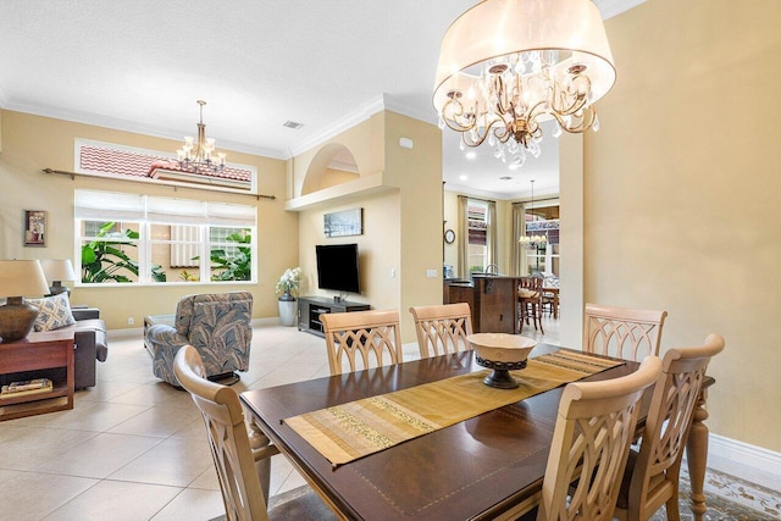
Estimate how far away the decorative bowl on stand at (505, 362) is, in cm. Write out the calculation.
Edges: (467, 342), (536, 342)
Physical size ~ 28.4 cm
Size in the image = 536 - 467 = 69 px
Focal length ~ 370 px
Distance from the camera = focal length * physical size / size in the image = 370 * 28.4 / 69 = 152.3 cm
